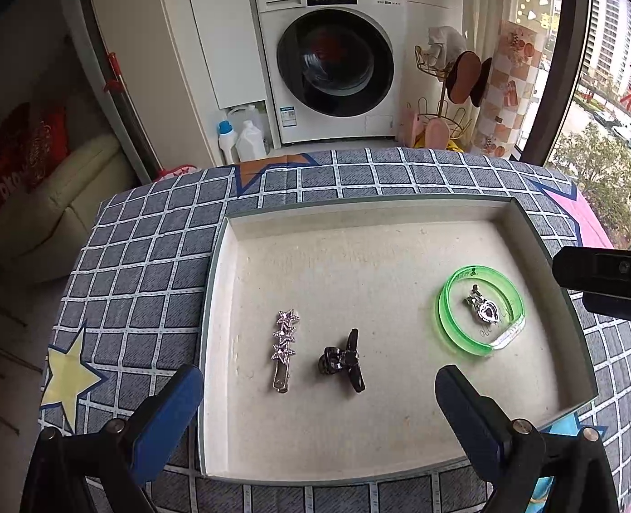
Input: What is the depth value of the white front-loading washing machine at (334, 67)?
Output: 949 mm.
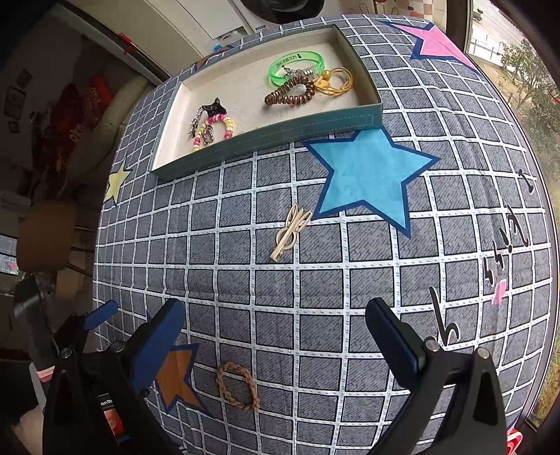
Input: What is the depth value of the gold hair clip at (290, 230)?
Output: 191 mm.
